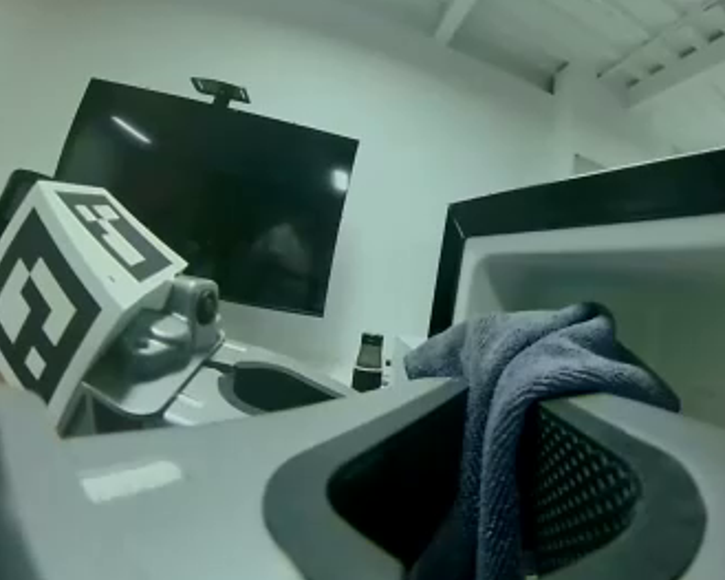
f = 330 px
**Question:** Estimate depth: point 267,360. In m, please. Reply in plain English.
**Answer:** From the lens, point 267,360 is about 0.21 m away.

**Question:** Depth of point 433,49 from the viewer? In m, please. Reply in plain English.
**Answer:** The z-distance from the camera to point 433,49 is 1.73 m.

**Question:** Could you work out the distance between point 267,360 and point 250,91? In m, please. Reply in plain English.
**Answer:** Point 267,360 and point 250,91 sit about 1.84 m from each other.

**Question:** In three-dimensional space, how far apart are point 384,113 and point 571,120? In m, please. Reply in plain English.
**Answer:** Point 384,113 and point 571,120 are 1.23 m apart.

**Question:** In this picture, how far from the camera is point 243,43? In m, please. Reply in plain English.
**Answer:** From the lens, point 243,43 is about 1.61 m away.

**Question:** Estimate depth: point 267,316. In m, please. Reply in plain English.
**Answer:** The depth at point 267,316 is 1.66 m.

